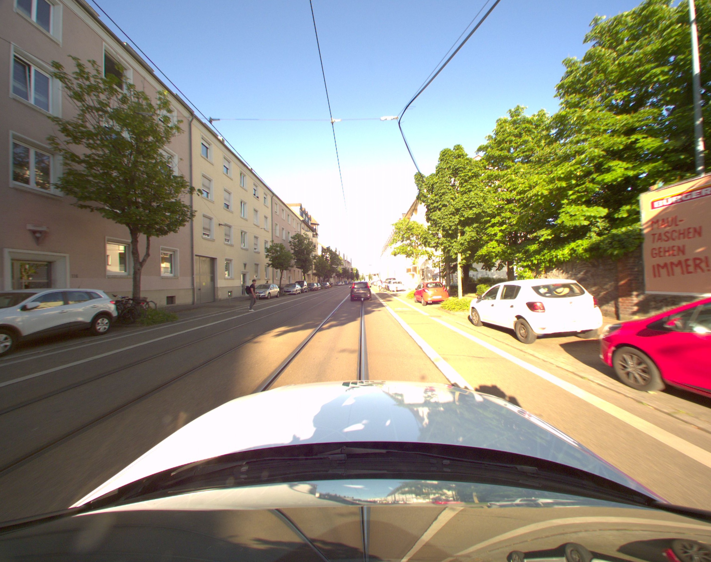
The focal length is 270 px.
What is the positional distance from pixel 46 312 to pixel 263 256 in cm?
2661

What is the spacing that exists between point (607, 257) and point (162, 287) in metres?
21.6

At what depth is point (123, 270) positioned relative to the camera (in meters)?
14.2

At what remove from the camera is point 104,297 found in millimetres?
9218

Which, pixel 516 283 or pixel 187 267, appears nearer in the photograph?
pixel 516 283

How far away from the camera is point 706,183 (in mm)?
5819

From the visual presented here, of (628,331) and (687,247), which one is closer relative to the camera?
(628,331)

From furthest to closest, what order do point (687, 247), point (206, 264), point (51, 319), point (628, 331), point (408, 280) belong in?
point (408, 280)
point (206, 264)
point (51, 319)
point (687, 247)
point (628, 331)

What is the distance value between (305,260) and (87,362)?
1534 inches

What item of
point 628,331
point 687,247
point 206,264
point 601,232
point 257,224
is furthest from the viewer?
point 257,224

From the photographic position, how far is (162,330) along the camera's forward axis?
896 cm

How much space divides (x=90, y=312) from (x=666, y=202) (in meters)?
16.7

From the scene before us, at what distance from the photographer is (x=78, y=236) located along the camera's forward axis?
11.7 meters

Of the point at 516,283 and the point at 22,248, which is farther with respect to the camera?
the point at 22,248

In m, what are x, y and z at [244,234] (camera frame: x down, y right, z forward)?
(-4.76, -12.46, 28.63)

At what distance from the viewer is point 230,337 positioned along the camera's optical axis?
24.3 feet

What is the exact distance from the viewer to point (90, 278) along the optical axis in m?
12.1

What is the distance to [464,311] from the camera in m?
11.8

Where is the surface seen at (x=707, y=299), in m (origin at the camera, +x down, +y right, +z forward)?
(0.23, 4.02, 3.08)

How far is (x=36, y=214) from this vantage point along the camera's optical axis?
33.3ft

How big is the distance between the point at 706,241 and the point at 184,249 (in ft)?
77.7

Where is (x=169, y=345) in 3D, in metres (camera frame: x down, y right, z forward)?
(1.61, -4.73, 6.58)

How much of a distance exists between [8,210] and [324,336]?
12.2 m
